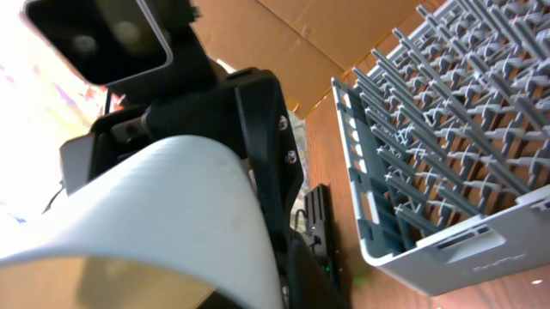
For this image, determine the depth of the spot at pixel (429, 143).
About 15.8 in.
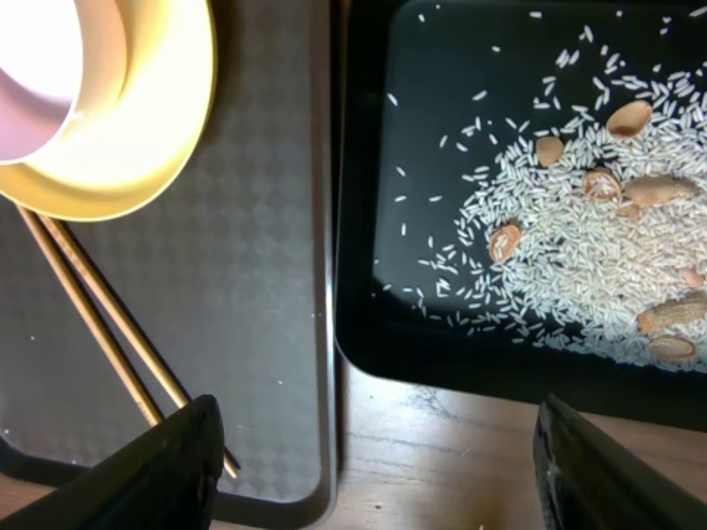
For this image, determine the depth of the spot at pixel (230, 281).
About 11.3 in.
